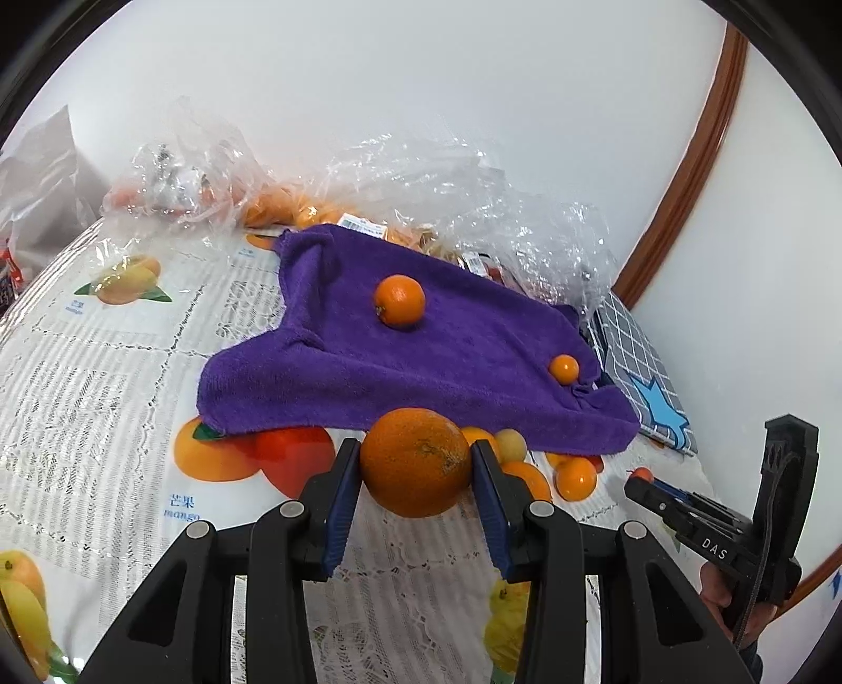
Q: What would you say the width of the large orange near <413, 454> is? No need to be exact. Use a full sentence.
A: To fit around the large orange near <413, 454>, the fingers should spread 4 centimetres.
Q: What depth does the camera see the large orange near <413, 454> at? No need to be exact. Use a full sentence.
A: The picture puts the large orange near <413, 454> at a depth of 10 centimetres.
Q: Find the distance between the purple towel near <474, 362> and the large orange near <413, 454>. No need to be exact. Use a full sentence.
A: In the real scene, the purple towel near <474, 362> and the large orange near <413, 454> are separated by 19 centimetres, point to point.
